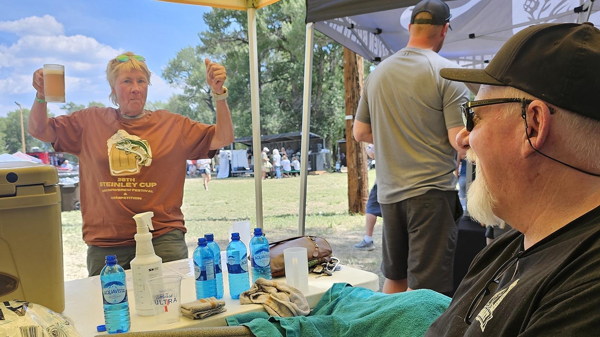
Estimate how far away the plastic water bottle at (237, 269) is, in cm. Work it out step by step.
Edge pixels: (232, 232), (239, 298)
Actual size ≈ 23.3 cm
Apparent size = √((239 − 232)² + (298 − 232)²) = 66 px
Focal length ≈ 420 px
Depth = focal length × actual size ÷ apparent size = 420 × 23.3 ÷ 66 = 148.3 cm
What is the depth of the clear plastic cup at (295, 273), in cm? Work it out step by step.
Edge pixels: (300, 247), (303, 294)
Actual size ≈ 17.4 cm
Apparent size = √((303 − 300)² + (294 − 247)²) = 47 px
Depth = focal length × actual size ÷ apparent size = 420 × 17.4 ÷ 47 = 155.5 cm
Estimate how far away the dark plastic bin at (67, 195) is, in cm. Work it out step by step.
Edge pixels: (69, 184), (69, 211)
Actual size ≈ 27.7 cm
Apparent size = 211 − 184 = 27 px
Depth = focal length × actual size ÷ apparent size = 420 × 27.7 ÷ 27 = 430.9 cm
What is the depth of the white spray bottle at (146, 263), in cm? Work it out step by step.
Edge pixels: (146, 212), (146, 315)
Actual size ≈ 32.0 cm
Apparent size = 315 − 212 = 103 px
Depth = focal length × actual size ÷ apparent size = 420 × 32.0 ÷ 103 = 130.5 cm
